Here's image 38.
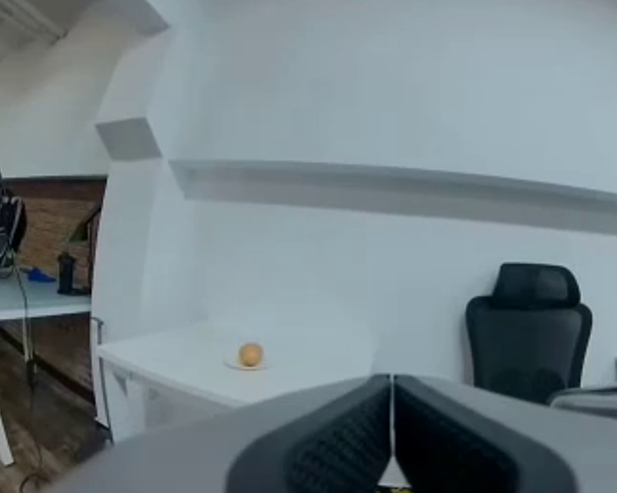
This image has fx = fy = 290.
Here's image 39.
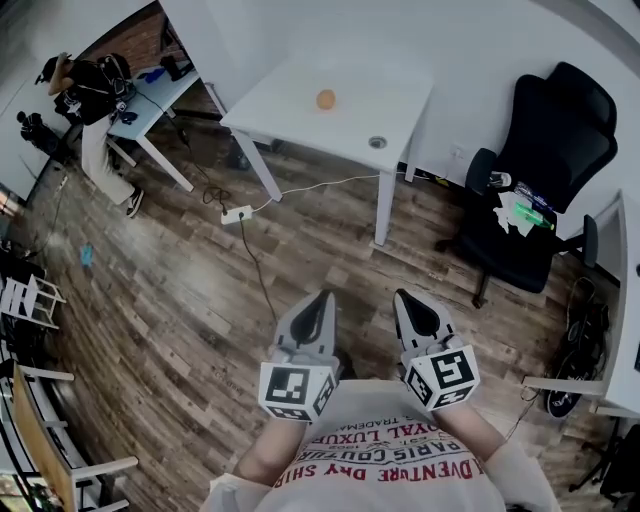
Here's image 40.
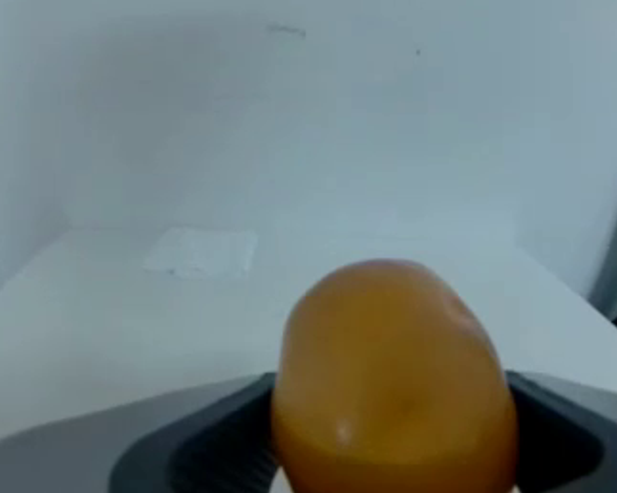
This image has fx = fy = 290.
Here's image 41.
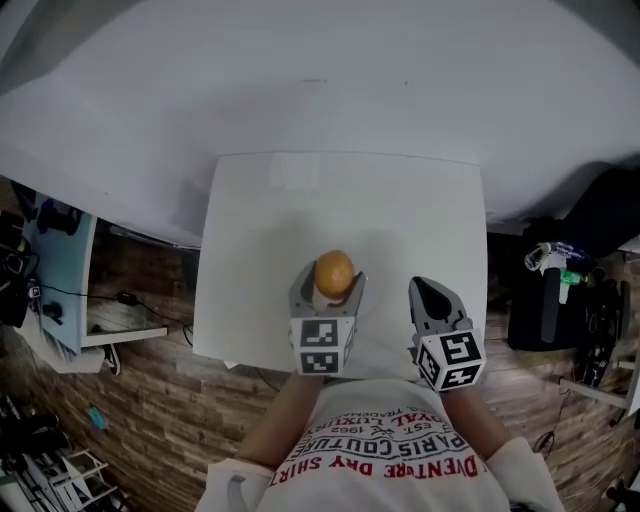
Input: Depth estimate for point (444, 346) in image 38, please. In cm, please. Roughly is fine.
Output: 108 cm.
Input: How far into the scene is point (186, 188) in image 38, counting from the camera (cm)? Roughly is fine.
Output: Roughly 152 cm from the viewpoint.
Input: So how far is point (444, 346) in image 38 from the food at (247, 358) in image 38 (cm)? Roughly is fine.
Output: They're about 77 cm apart.
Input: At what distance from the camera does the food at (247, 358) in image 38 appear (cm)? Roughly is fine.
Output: Looks like 88 cm.
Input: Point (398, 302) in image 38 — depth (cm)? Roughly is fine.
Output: Depth: 115 cm.
